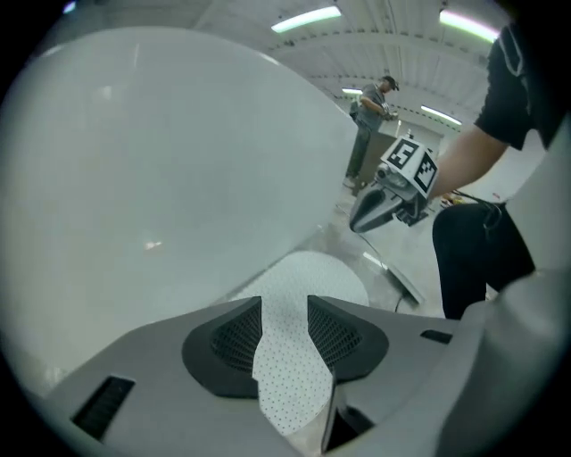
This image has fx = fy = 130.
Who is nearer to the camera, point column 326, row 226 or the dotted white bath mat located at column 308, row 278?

That's the dotted white bath mat located at column 308, row 278.

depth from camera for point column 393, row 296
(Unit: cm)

Roughly 44.4 centimetres.

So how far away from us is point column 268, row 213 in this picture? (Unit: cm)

39.2 centimetres.

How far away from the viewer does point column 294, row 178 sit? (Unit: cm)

The camera is 41.1 centimetres from point column 294, row 178.

